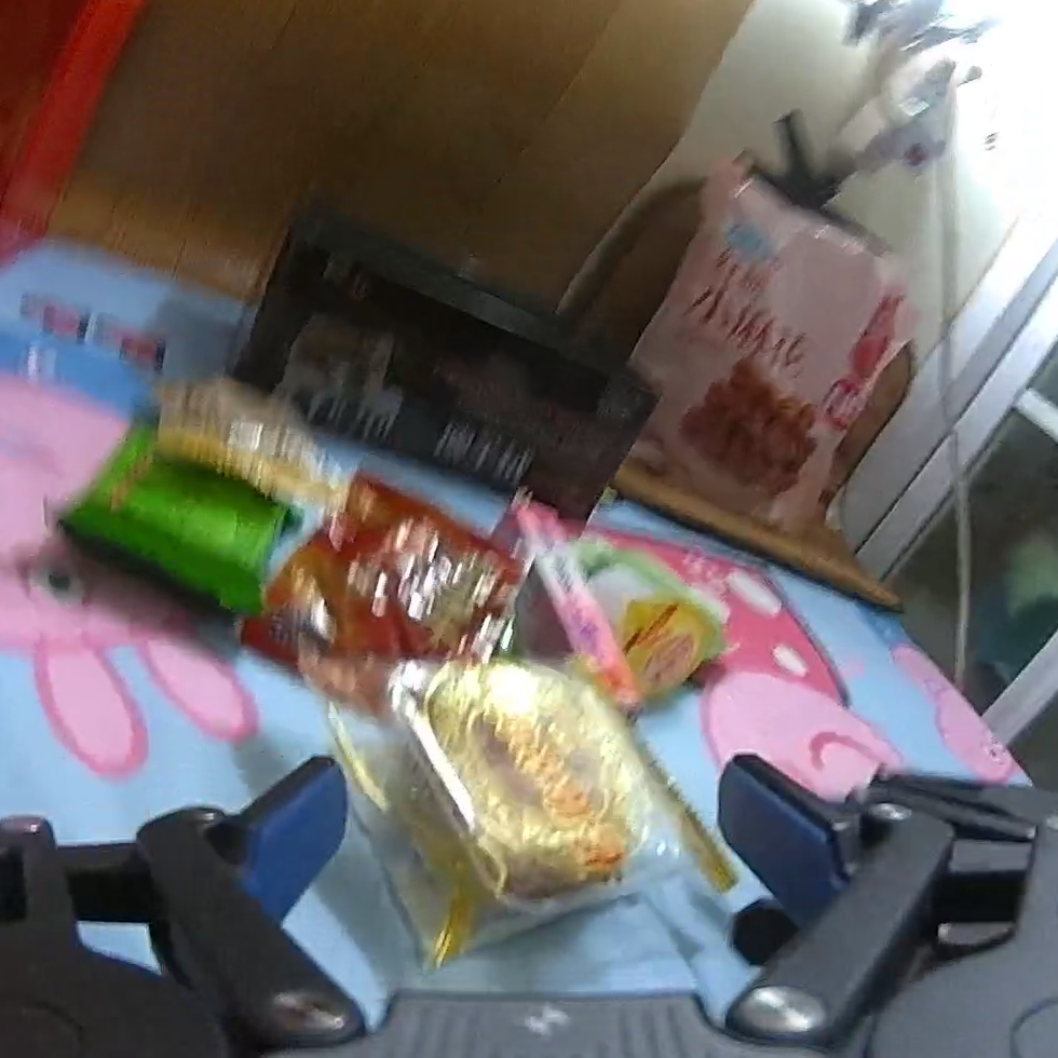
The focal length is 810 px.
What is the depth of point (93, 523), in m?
0.197
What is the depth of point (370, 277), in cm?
32.2
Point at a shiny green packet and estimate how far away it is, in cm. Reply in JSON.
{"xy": [186, 526], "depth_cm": 21.2}
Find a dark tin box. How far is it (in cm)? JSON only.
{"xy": [383, 346], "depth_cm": 34.1}
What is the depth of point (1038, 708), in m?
0.595
